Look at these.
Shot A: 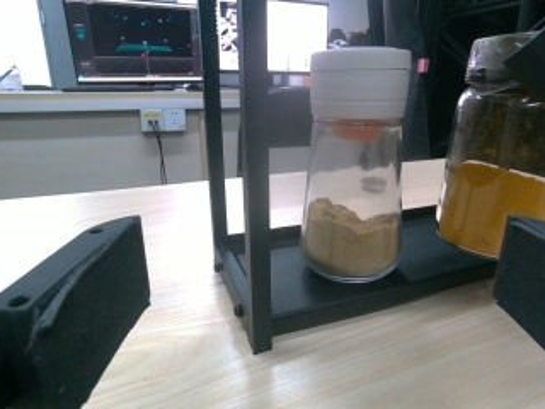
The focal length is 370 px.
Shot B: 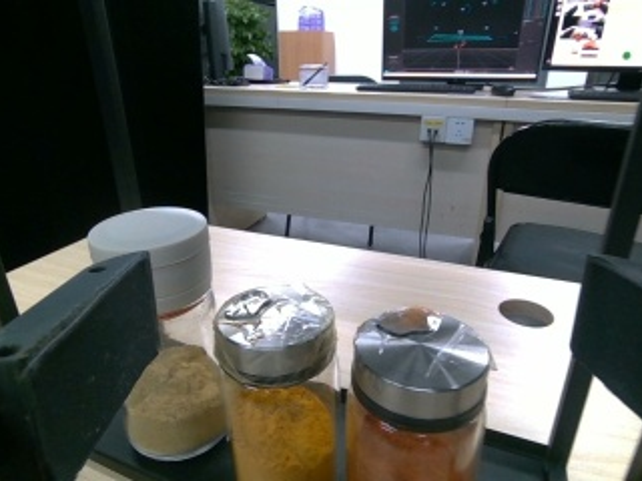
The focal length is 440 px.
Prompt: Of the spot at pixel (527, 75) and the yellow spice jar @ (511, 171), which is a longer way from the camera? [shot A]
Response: The yellow spice jar @ (511, 171)

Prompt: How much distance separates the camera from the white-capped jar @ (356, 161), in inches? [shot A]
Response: About 9.8 in

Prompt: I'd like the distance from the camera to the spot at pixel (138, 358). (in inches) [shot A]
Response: About 8.7 in

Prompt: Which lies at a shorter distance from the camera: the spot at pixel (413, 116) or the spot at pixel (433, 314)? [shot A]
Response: The spot at pixel (433, 314)

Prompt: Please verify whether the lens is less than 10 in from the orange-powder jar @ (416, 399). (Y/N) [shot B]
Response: Y

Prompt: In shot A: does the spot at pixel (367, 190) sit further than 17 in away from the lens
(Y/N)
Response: N

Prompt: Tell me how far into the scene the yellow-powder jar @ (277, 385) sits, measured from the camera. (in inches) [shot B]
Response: About 7.7 in

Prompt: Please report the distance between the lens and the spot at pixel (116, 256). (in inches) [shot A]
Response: About 3.4 in

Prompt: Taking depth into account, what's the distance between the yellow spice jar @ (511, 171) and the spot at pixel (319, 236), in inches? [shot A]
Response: About 5.1 in

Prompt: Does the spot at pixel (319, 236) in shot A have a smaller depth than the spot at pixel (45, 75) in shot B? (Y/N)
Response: Y

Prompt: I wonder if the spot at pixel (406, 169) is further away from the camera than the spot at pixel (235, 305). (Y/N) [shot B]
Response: Y

